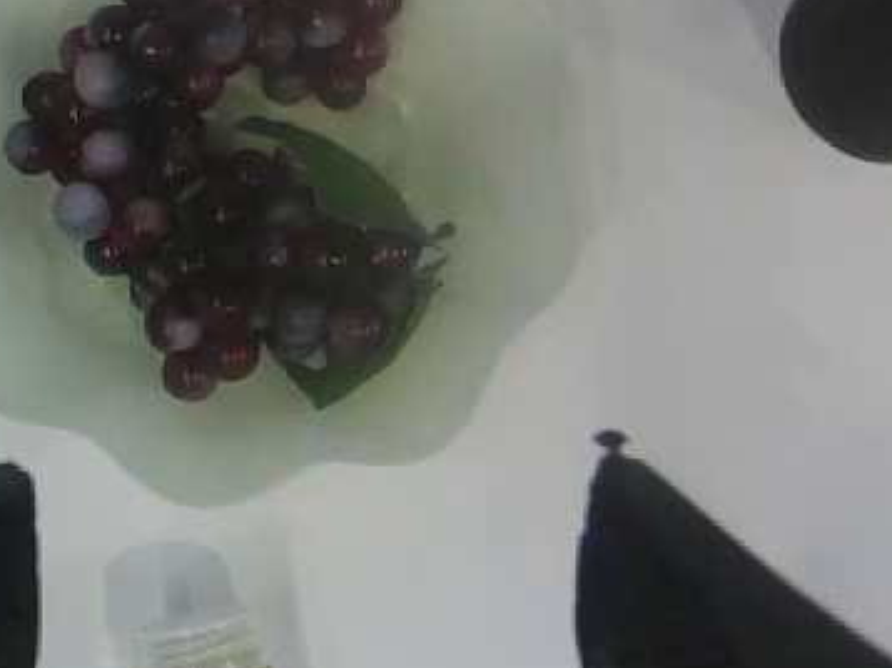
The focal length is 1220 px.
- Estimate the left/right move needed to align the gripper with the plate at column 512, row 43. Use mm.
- For the plate at column 512, row 43: 71 millimetres to the right.
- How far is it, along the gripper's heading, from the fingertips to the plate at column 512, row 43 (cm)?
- It's 30.3 centimetres.
